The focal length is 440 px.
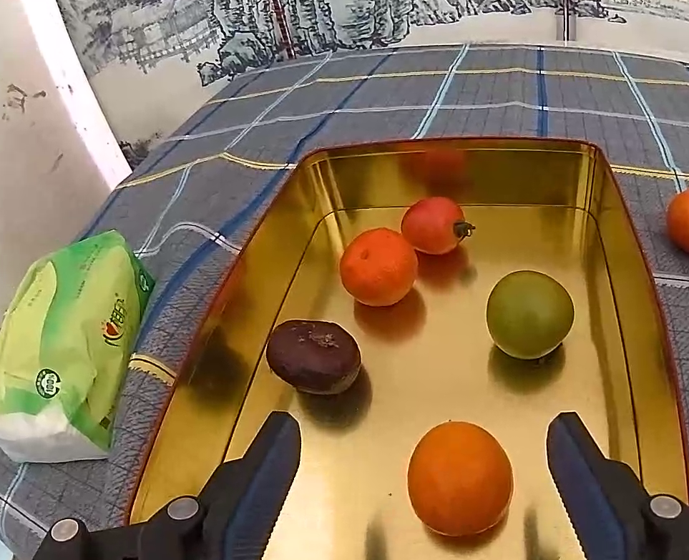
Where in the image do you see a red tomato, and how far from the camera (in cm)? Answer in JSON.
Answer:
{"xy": [434, 225], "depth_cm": 22.6}

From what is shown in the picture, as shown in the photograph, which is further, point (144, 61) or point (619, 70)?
point (144, 61)

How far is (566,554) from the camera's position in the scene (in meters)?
0.119

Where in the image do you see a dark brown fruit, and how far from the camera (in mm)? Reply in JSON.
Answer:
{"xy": [314, 357], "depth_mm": 176}

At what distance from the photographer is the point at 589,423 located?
15.3 centimetres

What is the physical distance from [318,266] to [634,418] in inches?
7.36

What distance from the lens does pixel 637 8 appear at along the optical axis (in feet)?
1.715

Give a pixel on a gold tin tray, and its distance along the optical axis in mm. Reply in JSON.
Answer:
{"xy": [634, 277], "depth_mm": 154}

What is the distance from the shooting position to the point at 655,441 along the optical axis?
0.383ft

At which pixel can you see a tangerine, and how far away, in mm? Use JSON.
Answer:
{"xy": [378, 267], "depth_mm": 208}

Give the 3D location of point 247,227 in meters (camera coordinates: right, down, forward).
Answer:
(-0.069, -0.037, 0.306)

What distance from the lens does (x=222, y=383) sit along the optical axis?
18.5cm

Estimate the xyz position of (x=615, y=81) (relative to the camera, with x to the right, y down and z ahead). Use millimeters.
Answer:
(288, -229, 384)

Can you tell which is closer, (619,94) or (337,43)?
(619,94)

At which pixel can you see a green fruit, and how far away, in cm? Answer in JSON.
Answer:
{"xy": [529, 313], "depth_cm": 16.4}

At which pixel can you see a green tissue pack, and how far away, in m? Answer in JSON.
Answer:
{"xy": [62, 349], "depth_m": 0.199}

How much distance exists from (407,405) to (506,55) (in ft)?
1.612

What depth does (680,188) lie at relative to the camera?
0.780ft

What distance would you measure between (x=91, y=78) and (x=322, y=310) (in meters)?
0.946

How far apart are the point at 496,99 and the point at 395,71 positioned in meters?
0.169

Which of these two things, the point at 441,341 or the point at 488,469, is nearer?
the point at 488,469

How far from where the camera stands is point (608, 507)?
6.4cm

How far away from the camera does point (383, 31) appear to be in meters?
0.687
